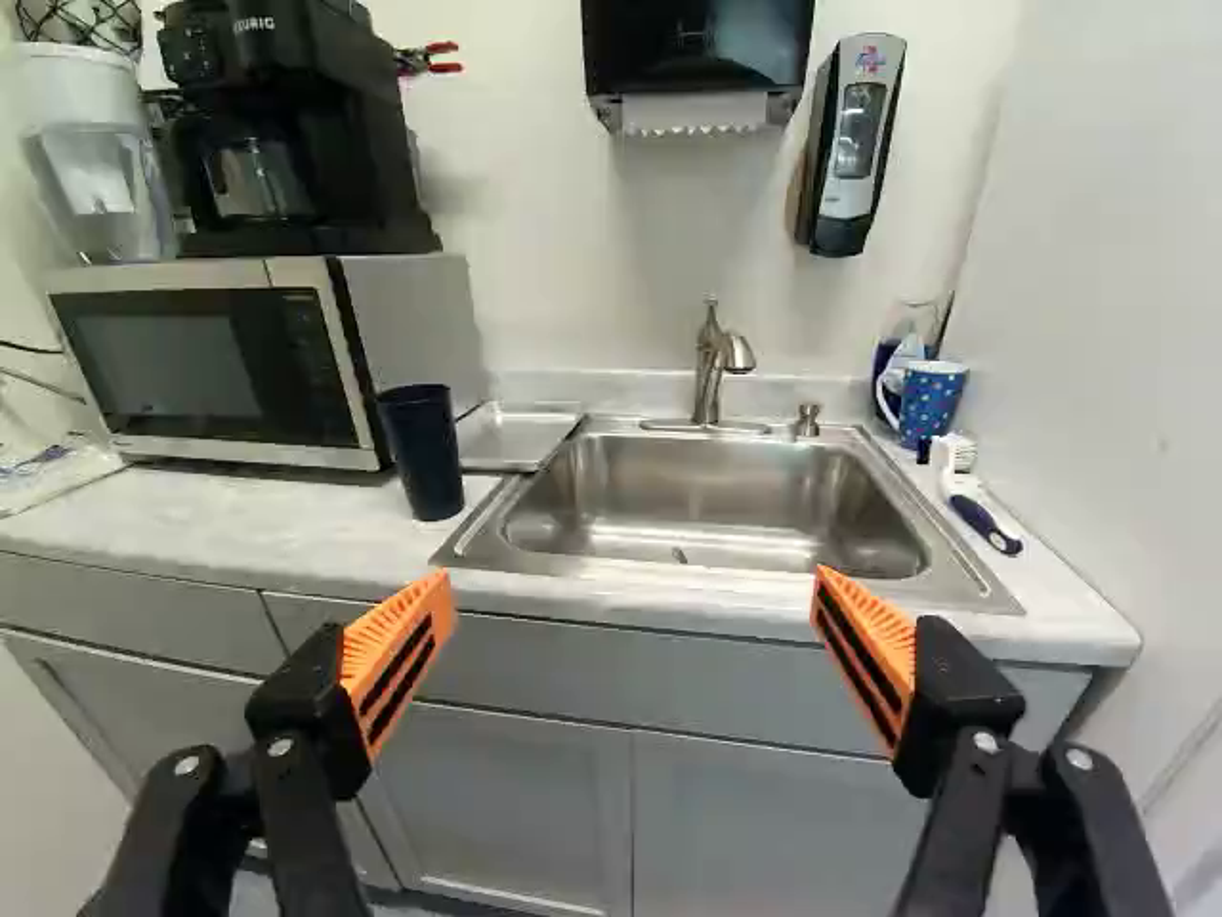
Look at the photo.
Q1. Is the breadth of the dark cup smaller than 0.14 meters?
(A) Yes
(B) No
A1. A

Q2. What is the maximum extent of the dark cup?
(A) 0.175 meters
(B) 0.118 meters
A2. A

